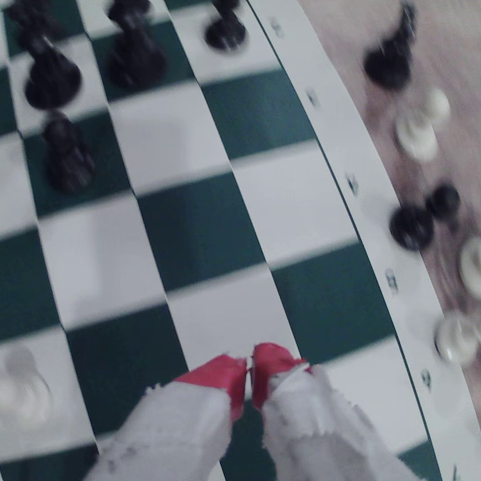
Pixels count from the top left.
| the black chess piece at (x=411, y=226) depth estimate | 7 inches |
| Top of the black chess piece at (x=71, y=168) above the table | 1 inch |
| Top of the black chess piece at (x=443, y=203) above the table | 1 inch |
